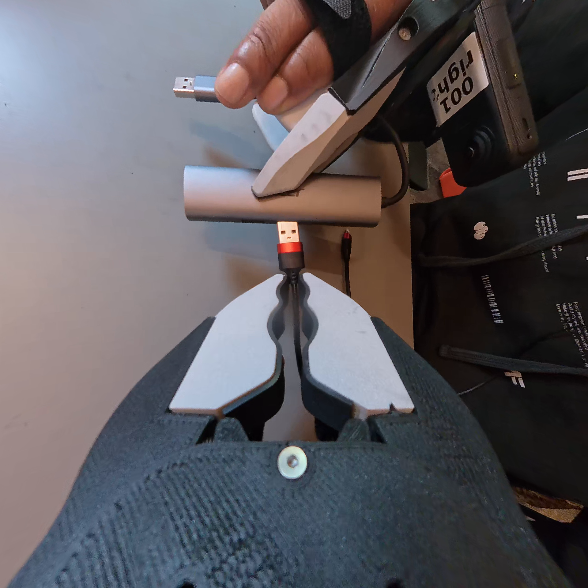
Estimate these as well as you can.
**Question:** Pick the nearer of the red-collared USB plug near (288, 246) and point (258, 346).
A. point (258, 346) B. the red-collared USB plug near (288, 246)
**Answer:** A.

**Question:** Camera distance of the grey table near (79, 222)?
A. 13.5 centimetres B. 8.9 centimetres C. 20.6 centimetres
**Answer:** A.

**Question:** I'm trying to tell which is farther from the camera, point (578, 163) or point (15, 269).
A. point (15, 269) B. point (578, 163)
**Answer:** B.

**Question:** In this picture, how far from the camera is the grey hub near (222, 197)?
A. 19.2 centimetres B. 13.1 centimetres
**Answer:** B.

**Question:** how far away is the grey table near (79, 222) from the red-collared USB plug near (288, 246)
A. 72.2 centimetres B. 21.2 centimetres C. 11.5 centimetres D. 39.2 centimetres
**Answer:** C.

